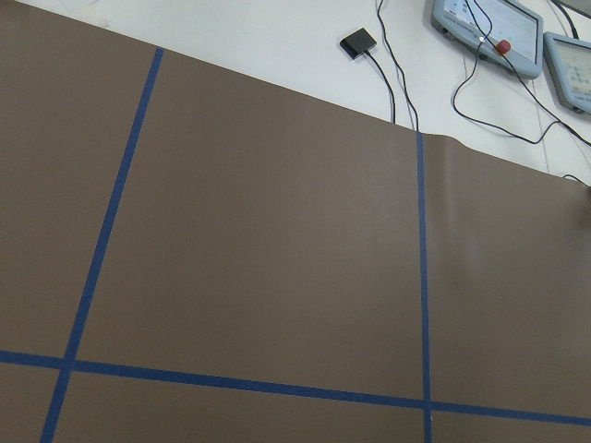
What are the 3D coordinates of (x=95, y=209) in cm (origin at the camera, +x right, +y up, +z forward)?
(-21.7, 1.5, 46.5)

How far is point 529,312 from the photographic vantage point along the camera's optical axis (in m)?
0.626

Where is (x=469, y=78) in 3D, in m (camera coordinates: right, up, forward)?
(0.377, 0.313, 0.928)

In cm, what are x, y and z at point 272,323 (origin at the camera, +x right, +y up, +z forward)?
(-2.6, -11.5, 49.1)

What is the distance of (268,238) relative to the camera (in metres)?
0.523

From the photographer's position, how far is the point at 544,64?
1043 millimetres

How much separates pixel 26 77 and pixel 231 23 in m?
0.381

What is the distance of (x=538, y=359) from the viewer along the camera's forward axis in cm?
60.3

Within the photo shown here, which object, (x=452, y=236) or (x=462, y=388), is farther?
(x=452, y=236)

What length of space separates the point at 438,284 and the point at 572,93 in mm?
726

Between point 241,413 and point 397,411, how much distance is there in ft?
0.619

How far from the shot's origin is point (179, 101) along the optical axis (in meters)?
0.543

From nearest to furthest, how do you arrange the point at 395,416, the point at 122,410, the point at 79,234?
the point at 122,410
the point at 79,234
the point at 395,416

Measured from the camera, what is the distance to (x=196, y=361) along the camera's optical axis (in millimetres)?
450

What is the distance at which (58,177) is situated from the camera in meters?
0.462

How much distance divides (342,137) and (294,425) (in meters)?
0.379

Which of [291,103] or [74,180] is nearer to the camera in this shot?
[74,180]

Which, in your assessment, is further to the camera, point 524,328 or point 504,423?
point 524,328

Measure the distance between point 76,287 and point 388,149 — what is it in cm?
44.8

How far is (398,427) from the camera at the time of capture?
0.501m

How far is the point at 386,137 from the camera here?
0.643 m

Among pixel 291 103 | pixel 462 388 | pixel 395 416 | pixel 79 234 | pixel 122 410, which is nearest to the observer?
pixel 122 410

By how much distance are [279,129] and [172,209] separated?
186 mm
